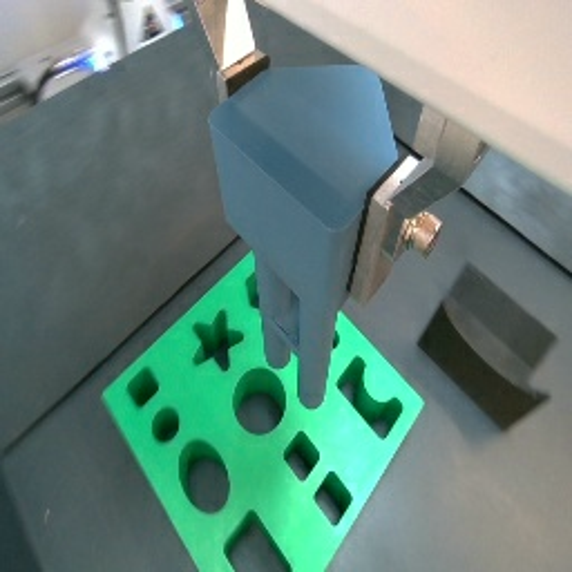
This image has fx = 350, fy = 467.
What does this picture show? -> A gripper holds a blue-grey object with two prongs above a green board with variously shaped holes, while a dark block with a curved cutout lies nearby on a grey surface.
Determine whether the surface at [103, 175] is positioned farther from the camera than the green board at [385, 459]. Answer yes or no. -> yes
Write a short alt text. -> Robot gripper holding a blue-grey pronged piece over a green shape-sorting board.
